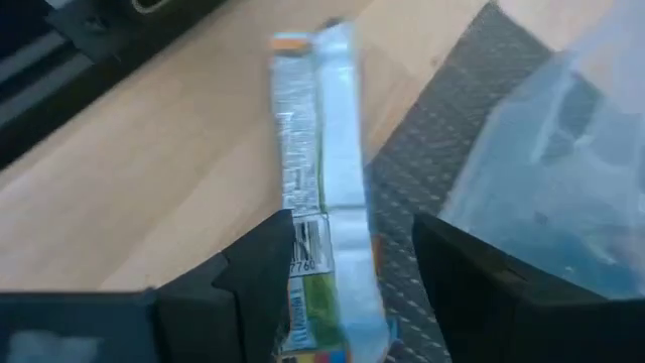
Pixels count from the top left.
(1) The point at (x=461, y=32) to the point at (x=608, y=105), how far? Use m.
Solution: Around 0.097 m, point to point.
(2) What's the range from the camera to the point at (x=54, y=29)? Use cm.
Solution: It's roughly 11.7 cm from the lens.
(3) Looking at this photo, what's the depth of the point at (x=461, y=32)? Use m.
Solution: Approximately 0.179 m.
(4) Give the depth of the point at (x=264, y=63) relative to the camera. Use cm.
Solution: About 14.1 cm.
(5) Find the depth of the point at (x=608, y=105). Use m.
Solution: Close to 0.187 m.
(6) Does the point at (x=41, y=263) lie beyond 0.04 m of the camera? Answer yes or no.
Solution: yes
